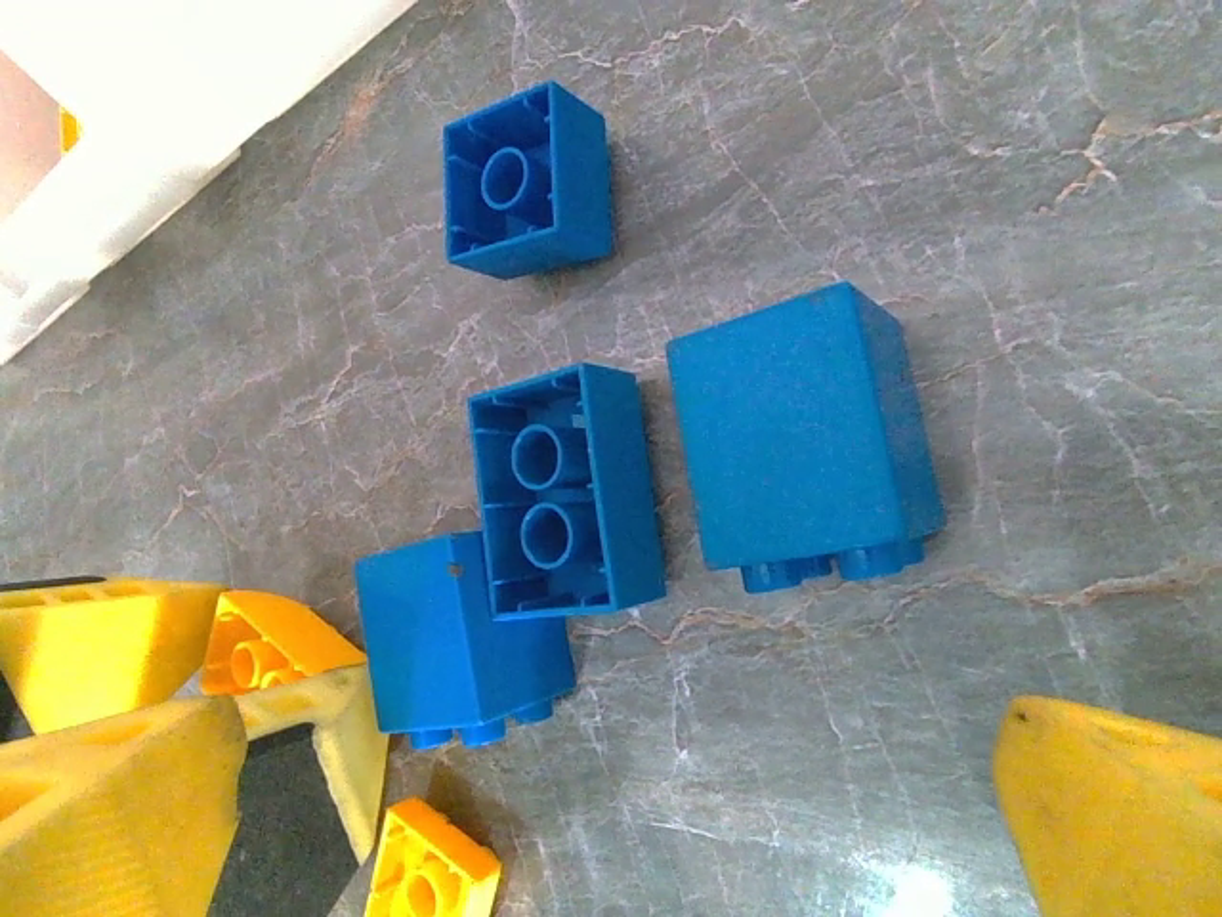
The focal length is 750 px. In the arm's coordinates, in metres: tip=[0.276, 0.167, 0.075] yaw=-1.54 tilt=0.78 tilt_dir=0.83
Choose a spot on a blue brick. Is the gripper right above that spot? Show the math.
Blue brick: pixel (795, 392)
Spot straight below the gripper: (802, 651)
Error right in the image ≈ 0.012 m
Error up in the image ≈ 0.045 m
Image right, in the arm's axes = (cos(yaw), sin(yaw)) = (cos(-1.54), sin(-1.54)) = (0.031, -1.000)
Image up, in the arm's axes = (-sin(yaw), cos(yaw)) = (1.000, 0.031)
Move = error right × image right + error up × image up = 0.012 × (0.031, -1.000) + 0.045 × (1.000, 0.031) = (0.045, -0.011) m
Goal = tip + move = (0.276, 0.167) + (0.045, -0.011) = (0.321, 0.156) m
Length of the move = √(0.045² + (-0.011)²) = 0.046 m
Lined up (within 0.02 m)? 0.046 ≥ 0.02, so no
